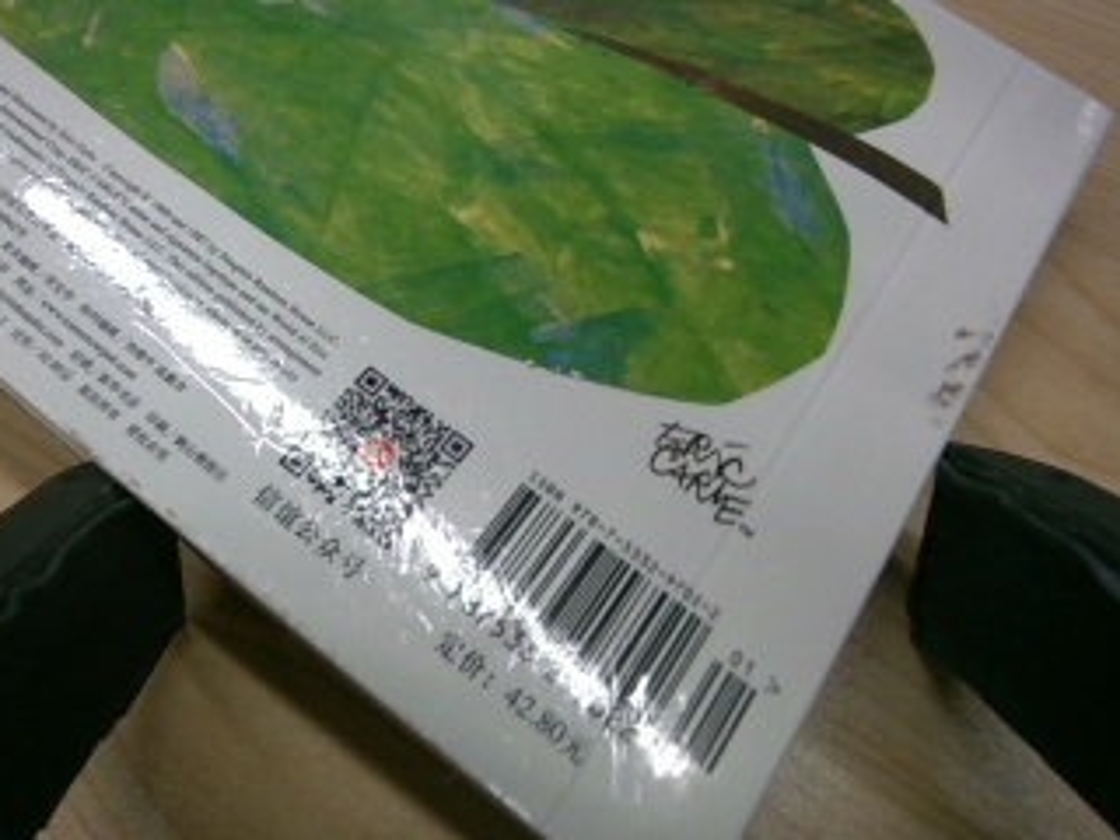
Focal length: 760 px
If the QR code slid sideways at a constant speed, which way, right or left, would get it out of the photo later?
Right
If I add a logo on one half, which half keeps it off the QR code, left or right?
Right
